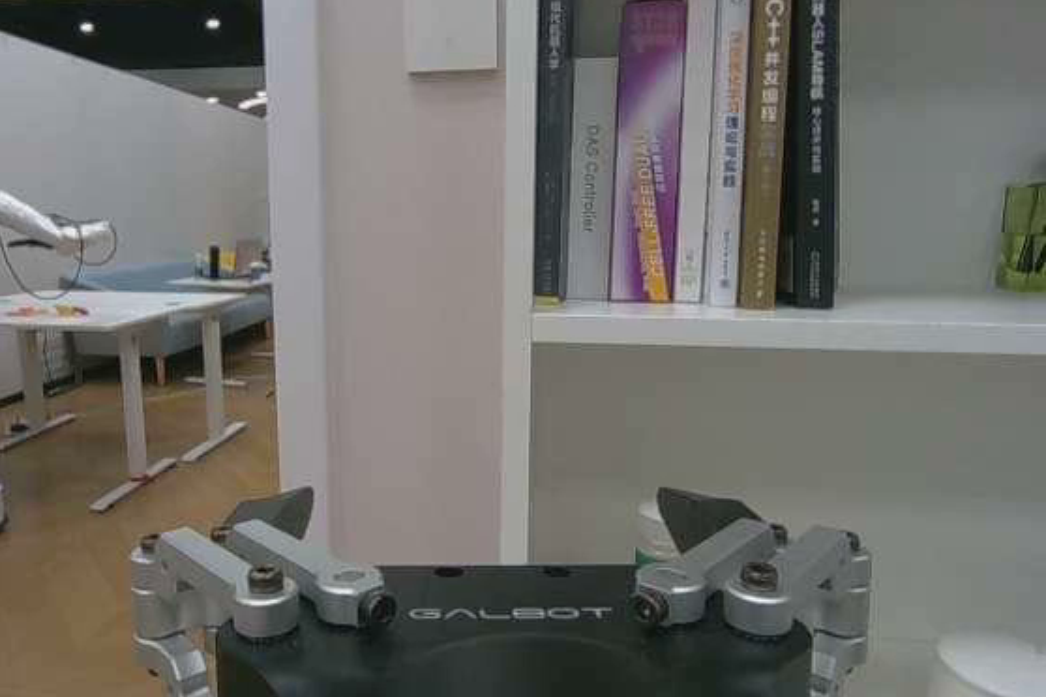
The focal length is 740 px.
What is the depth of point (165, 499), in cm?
291.6
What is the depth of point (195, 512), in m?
2.781
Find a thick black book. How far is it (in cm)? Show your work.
Pixel: (810, 139)
Endpoints: (790, 102), (838, 101)
Size in the image = sqrt((838 - 790)**2 + (102 - 101)**2) = 48 px
True size ~ 3.0 cm
Distance = focal length * true size / size in the image = 740 * 3.0 / 48 = 46.2 cm
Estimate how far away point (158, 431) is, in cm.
382.8
